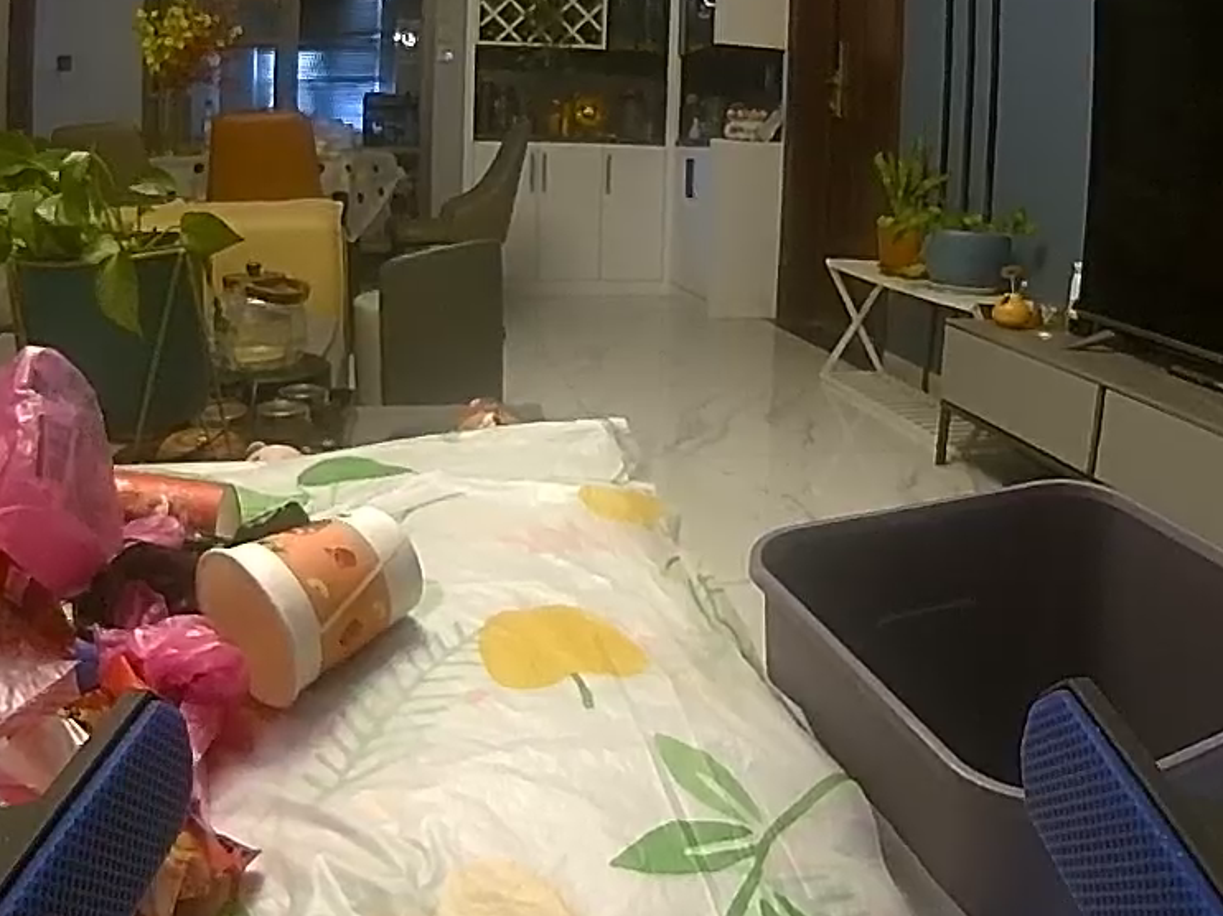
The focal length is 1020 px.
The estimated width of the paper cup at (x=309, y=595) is 5.6 cm.
